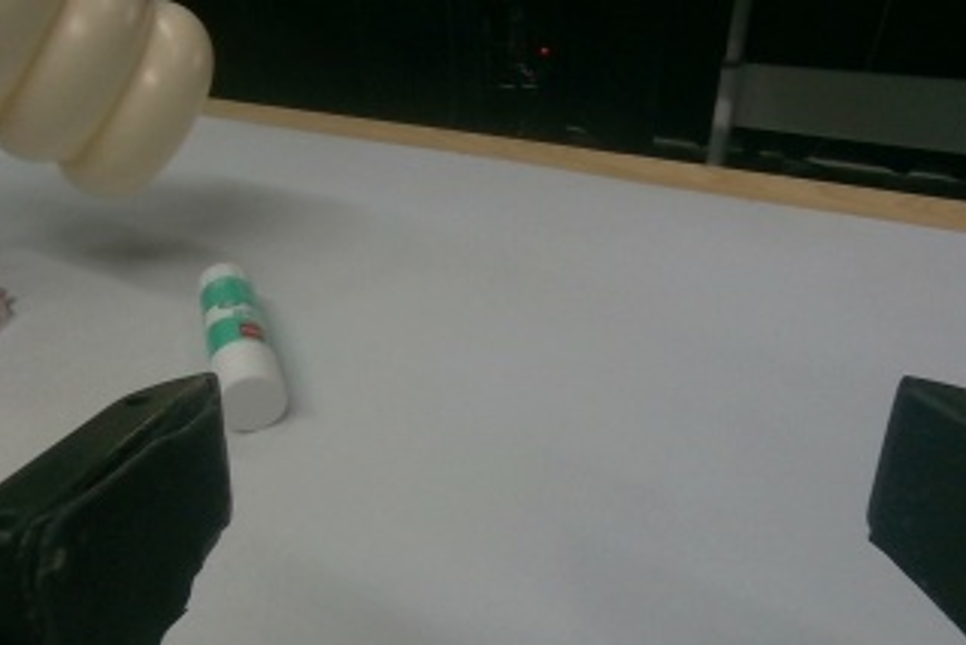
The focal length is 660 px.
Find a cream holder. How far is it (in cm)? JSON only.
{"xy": [77, 74], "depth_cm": 26.8}
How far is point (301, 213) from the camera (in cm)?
40.6
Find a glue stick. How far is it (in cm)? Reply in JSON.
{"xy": [243, 358], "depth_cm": 24.7}
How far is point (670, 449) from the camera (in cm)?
23.3
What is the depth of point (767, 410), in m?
0.247
